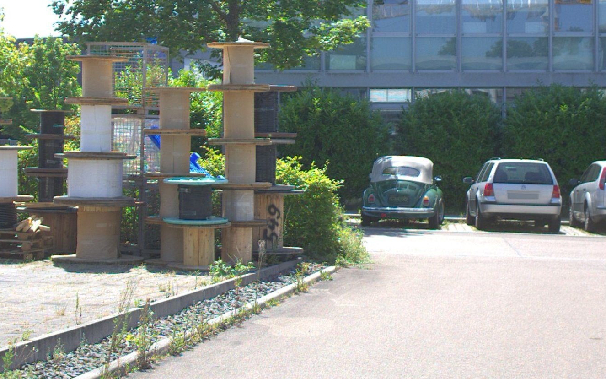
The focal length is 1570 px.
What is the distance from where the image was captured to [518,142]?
125 ft

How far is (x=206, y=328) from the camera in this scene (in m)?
13.3

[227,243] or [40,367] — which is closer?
[40,367]

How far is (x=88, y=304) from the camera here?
14.6m

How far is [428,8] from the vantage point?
4180cm

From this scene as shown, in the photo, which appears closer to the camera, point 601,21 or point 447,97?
point 447,97

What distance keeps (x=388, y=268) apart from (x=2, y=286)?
6.39 metres

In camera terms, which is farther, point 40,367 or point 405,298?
point 405,298

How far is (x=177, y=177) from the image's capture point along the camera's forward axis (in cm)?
1963

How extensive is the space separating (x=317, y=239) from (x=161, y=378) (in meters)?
10.9

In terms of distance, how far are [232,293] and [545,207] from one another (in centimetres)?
1620

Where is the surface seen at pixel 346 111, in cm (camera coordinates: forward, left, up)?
(3790, -106, 186)

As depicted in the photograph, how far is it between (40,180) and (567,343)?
37.0 feet

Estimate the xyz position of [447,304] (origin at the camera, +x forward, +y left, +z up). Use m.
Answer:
(16.87, -1.55, -1.22)

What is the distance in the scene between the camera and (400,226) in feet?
105

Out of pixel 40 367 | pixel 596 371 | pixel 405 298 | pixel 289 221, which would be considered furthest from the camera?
pixel 289 221

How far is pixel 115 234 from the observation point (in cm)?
1995

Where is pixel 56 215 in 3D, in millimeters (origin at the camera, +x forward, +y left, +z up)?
(21116, 3343, -346)

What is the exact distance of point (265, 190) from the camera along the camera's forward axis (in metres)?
19.6

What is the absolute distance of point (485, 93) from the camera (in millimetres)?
42402

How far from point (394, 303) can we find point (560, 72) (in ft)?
83.8

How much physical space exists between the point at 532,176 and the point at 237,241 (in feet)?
42.6

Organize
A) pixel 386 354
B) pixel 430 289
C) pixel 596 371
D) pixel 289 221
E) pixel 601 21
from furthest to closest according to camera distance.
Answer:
pixel 601 21
pixel 289 221
pixel 430 289
pixel 386 354
pixel 596 371
